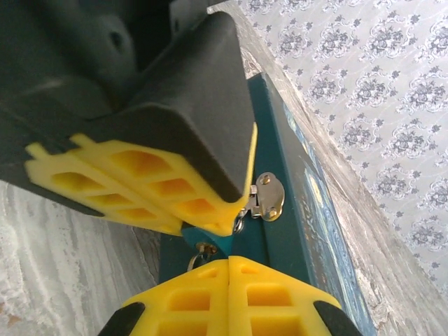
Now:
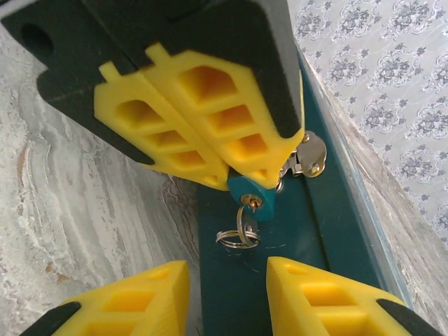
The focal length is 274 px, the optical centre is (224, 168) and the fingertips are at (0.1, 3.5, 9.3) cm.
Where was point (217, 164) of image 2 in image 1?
[168, 218]
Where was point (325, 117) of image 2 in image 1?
[289, 158]
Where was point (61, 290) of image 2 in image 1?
[11, 333]
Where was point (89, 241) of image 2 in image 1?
[47, 276]
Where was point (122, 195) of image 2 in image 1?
[87, 225]
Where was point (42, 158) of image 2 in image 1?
[1, 189]
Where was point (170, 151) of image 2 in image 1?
[117, 208]
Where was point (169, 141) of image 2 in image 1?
[115, 200]
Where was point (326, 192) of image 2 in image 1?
[281, 237]
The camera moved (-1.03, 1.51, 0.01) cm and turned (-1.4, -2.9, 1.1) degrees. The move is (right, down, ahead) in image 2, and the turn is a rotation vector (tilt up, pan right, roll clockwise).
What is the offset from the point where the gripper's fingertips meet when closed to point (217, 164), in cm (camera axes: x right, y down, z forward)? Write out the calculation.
Match in image 1: (168, 218)
Lens distortion: small
Corrected for the turn = (168, 218) rotated by (1.4, 2.9, -1.1) degrees = (183, 212)
Parallax in y = 212 − 164 = 48 px
Pixels from centre = 212 − 168 = 44 px
Depth = (focal length × move down − pixels from centre × move ahead) ÷ parallax = (274 × 1.51 − 44 × 0.01) ÷ 48 = (413.74 − 0.44) ÷ 48 = 413.3 ÷ 48 = 8.6 cm
Right of the camera = (x − centre x) × depth ÷ focal length = (217 − 224) × 8.6 ÷ 274 = -0.2 cm
Down from the camera = (y − centre y) × depth ÷ focal length = (164 − 168) × 8.6 ÷ 274 = -0.1 cm
Offset = (right, down, depth) − fingertips = (-0.2, -0.1, 8.6) − (0.1, 3.5, 9.3) = (-0.3, -3.6, -0.7) cm
Would closing now pinch that exact spot? no
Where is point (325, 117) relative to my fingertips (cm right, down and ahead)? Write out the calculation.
Match in image 1: (289, 158)
Lens distortion: small
Corrected for the turn = (289, 158) rotated by (1.4, 2.9, -1.1) degrees = (304, 150)
Parallax in y = 150 − 117 = 33 px
Pixels from centre = 150 − 168 = -18 px
Depth = (focal length × move down − pixels from centre × move ahead) ÷ parallax = (274 × 1.51 − (-18) × 0.01) ÷ 33 = (413.74 − (-0.18)) ÷ 33 = 413.92 ÷ 33 = 12.5 cm
Right of the camera = (x − centre x) × depth ÷ focal length = (325 − 224) × 12.5 ÷ 274 = 4.6 cm
Down from the camera = (y − centre y) × depth ÷ focal length = (117 − 168) × 12.5 ÷ 274 = -2.3 cm
Offset = (right, down, depth) − fingertips = (4.6, -2.3, 12.5) − (0.1, 3.5, 9.3) = (4.5, -5.8, 3.2) cm
Would closing now pinch that exact spot? no
